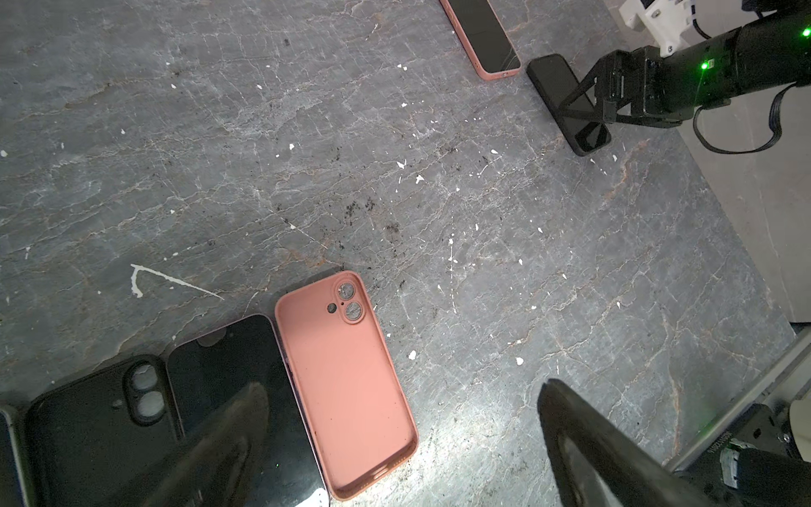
* **delta to the empty black case at (x=101, y=430) (gripper frame):** 19.7 centimeters to the left; 9.7 centimeters down; 5.0 centimeters forward
* **remaining stroke from the jaw tips to the empty pink case at (x=347, y=377):** 9.9 centimeters
* **side shift to align with the empty pink case at (x=347, y=377):** 4.7 centimeters to the left
